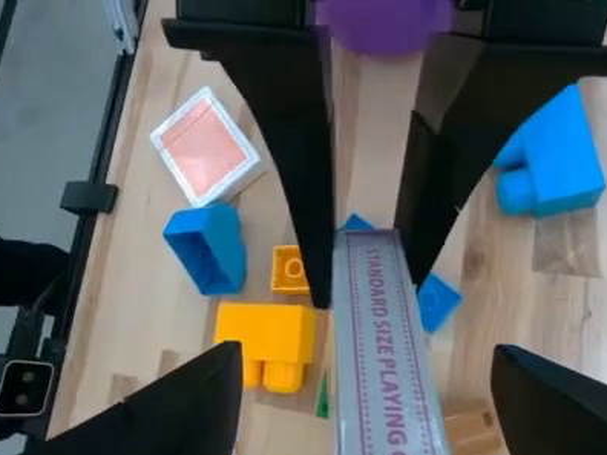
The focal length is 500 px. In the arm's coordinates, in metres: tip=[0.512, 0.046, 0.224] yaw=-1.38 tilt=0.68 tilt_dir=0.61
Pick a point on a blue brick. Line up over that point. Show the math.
Blue brick: pixel (201, 232)
Going straight down, the gripper lands at: (370, 363)
Gap right in the picture ≈ -0.149 m
Gap up in the picture ≈ 0.103 m
Picture right, in the arm's axes = (cos(yaw), sin(yaw)) = (cos(-1.38), sin(-1.38)) = (0.190, -0.982)
Picture up, in the arm's axes = (-sin(yaw), cos(yaw)) = (0.982, 0.190)
Move = gap right * picture right + gap up * picture up = -0.149 * (0.190, -0.982) + 0.103 * (0.982, 0.190) = (0.073, 0.166) m
Goal = tip + move = (0.512, 0.046) + (0.073, 0.166) = (0.585, 0.212) m
Distance to move = sqrt(0.073^2 + 0.166^2) = 0.181 m
Lined up already (within 0.02 m)? 0.181 >= 0.02, so no
